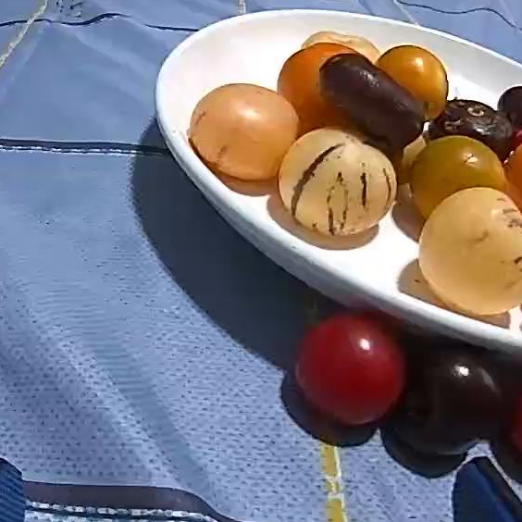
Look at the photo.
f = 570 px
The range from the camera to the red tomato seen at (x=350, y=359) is 14.5 cm.
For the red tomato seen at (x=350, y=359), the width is 3.0 cm.
